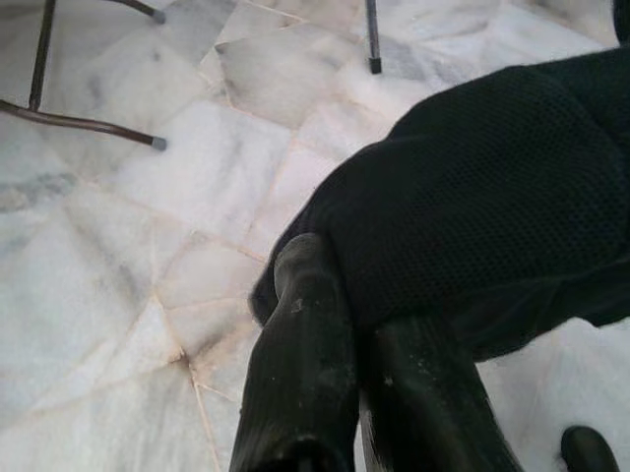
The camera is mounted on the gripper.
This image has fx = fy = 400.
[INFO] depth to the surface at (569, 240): 6.1 cm
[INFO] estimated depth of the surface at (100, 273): 76.6 cm
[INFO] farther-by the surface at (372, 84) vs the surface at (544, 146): 81.9 cm
